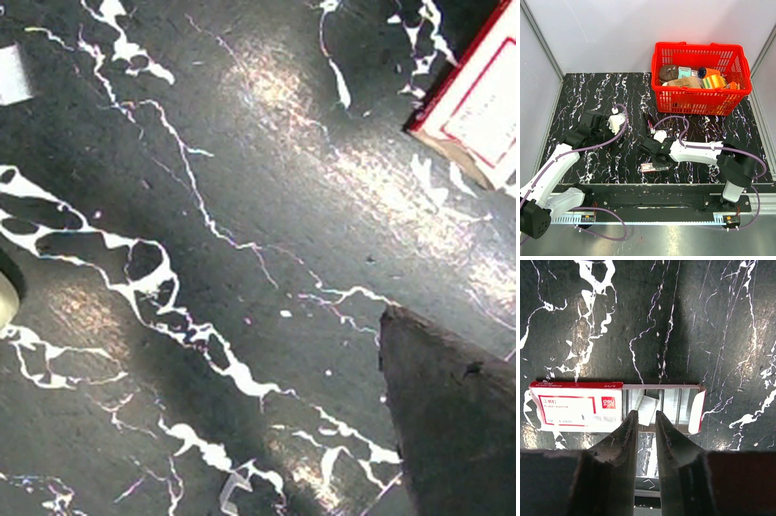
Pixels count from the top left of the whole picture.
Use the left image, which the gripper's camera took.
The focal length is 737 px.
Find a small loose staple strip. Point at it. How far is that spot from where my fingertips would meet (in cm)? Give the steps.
Where the fingertips would meet: at (162, 324), depth: about 14.9 cm
Small loose staple strip: at (8, 70), depth: about 28.0 cm
Ahead = object depth - fingertip depth = 28.0 - 14.9 = 13.1 cm
Right of the fingertips: about -6.0 cm
Down from the fingertips: about -8.0 cm
Total distance = sqrt(ahead^2 + right^2 + down^2) = sqrt(13.1^2 + (-6.0)^2 + (-8.0)^2) = 16.5 cm
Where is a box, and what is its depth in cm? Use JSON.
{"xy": [507, 83], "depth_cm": 27.2}
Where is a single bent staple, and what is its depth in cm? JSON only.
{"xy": [238, 486], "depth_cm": 30.0}
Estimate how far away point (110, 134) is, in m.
0.283
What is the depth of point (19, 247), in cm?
28.7
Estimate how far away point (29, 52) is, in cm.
27.9
